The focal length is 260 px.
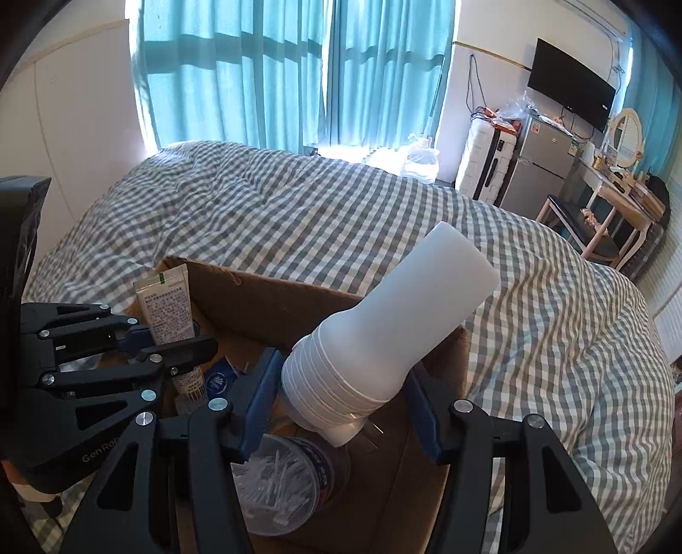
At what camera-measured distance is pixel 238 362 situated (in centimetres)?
22.7

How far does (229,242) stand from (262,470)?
290mm

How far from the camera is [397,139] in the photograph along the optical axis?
190.6cm

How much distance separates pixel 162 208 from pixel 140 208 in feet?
0.13

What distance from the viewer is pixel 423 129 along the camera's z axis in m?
1.77

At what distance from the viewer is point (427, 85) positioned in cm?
148.3

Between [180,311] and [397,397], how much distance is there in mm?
178

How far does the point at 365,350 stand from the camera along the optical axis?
0.286 ft

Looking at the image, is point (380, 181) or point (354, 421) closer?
point (354, 421)

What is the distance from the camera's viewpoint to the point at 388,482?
16.3cm

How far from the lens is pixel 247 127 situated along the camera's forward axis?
1.12 metres

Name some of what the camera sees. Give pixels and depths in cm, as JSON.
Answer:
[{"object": "white plastic bottle", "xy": [392, 337], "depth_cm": 8.5}, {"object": "box", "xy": [273, 294], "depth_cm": 16.0}]

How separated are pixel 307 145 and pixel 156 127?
1294 millimetres

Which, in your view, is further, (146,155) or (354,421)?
(146,155)

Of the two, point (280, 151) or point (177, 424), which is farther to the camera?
point (280, 151)

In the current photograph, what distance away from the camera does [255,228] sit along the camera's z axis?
322 mm

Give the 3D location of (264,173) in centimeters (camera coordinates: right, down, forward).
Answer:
(-14.2, -20.8, 44.0)

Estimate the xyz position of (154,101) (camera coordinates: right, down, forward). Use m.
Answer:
(-0.650, -0.640, 0.562)
